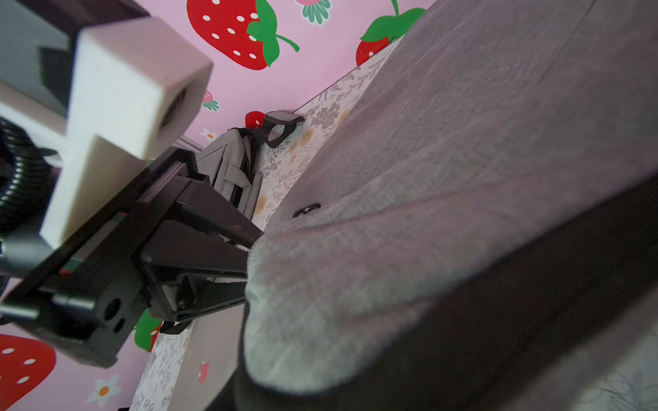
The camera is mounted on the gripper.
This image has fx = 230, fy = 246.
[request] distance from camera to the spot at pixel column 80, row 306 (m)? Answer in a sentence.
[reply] The distance from the camera to the spot at pixel column 80, row 306 is 0.082 meters.
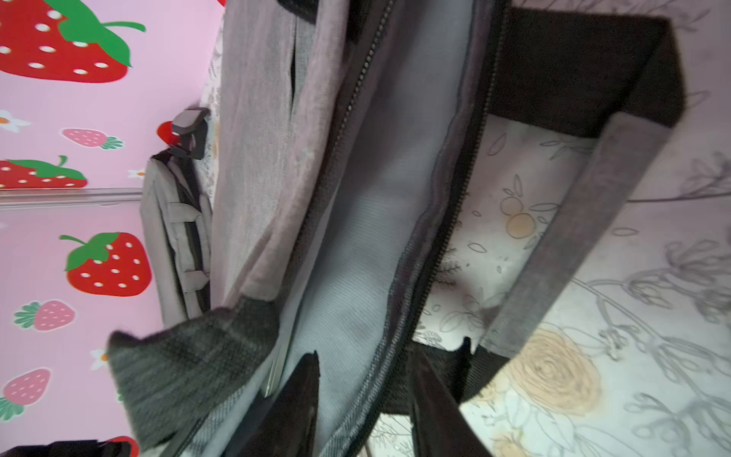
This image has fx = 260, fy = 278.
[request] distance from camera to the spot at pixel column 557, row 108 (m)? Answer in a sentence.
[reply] The distance from the camera to the spot at pixel column 557, row 108 is 0.109 meters.
